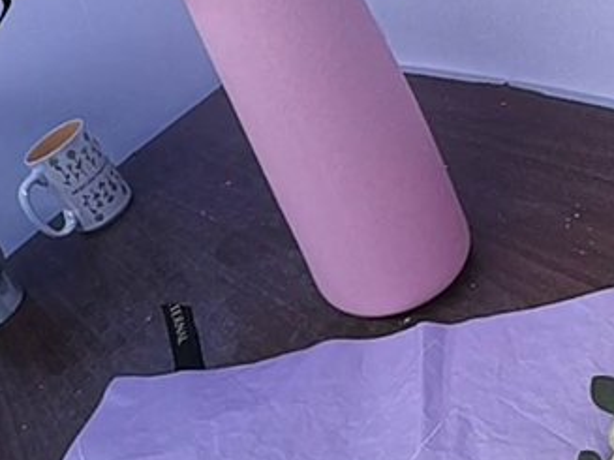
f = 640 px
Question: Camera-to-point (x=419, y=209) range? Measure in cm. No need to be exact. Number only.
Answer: 40

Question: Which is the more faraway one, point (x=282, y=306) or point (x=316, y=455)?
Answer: point (x=282, y=306)

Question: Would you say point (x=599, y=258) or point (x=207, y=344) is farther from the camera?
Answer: point (x=207, y=344)

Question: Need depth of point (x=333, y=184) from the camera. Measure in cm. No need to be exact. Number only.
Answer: 38

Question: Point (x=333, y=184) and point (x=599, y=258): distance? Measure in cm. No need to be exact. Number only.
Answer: 20

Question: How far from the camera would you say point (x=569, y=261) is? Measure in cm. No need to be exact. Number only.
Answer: 42

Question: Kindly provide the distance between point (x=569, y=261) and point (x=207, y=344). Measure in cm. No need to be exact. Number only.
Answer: 29

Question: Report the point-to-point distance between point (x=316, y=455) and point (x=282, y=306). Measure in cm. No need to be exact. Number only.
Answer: 15

